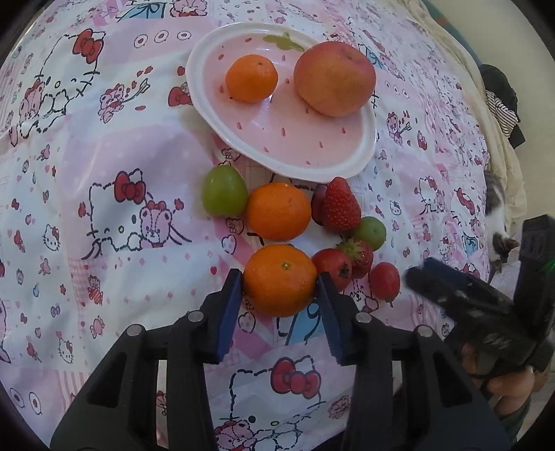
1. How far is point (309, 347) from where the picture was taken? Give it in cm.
13.9 cm.
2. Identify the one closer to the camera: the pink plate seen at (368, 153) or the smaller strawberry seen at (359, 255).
The smaller strawberry.
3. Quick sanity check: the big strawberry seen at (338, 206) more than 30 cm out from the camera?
No.
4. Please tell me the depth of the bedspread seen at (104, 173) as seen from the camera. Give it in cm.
9.8 cm.
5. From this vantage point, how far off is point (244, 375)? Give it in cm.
11.2 cm.
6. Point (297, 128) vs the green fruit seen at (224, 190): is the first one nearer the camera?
No.
